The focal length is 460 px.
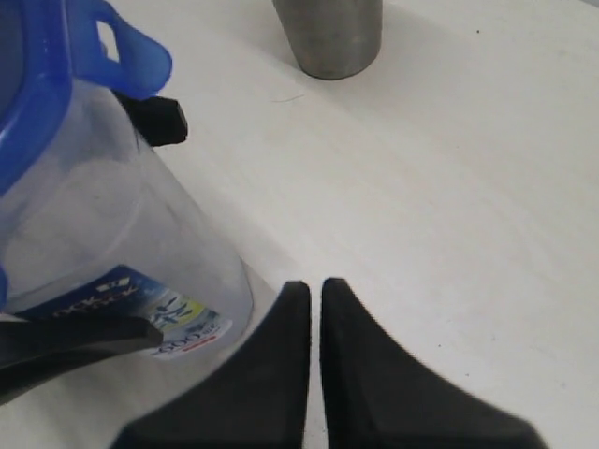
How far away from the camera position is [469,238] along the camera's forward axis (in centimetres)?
24.0

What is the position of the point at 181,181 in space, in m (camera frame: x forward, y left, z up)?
(0.294, 0.075, 0.016)

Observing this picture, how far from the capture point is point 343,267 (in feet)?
0.805

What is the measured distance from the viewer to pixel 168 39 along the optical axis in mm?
362

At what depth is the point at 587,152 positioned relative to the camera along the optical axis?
250 millimetres

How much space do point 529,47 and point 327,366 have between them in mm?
272

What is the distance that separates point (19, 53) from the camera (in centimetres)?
10.1

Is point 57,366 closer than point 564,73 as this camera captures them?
Yes

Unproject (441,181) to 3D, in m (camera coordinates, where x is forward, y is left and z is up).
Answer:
(0.258, -0.080, 0.015)

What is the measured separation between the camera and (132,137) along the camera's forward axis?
13.8 centimetres

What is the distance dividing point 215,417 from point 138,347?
0.348ft

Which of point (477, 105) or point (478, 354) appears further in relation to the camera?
point (477, 105)

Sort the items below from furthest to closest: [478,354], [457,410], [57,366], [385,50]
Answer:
[385,50] > [478,354] > [57,366] > [457,410]

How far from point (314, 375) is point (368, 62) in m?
0.199

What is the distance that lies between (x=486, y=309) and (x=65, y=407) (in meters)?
0.216

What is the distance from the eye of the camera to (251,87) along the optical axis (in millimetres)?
321

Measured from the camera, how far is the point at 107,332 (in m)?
0.140

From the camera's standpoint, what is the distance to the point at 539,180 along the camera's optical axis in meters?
0.248

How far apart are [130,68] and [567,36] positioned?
284mm

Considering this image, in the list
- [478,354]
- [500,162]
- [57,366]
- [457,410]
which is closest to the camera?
[457,410]

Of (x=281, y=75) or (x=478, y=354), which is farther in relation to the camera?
(x=281, y=75)

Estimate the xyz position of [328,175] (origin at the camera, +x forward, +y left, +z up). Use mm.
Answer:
(274, -18, 19)

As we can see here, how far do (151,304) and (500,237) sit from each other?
0.569 feet
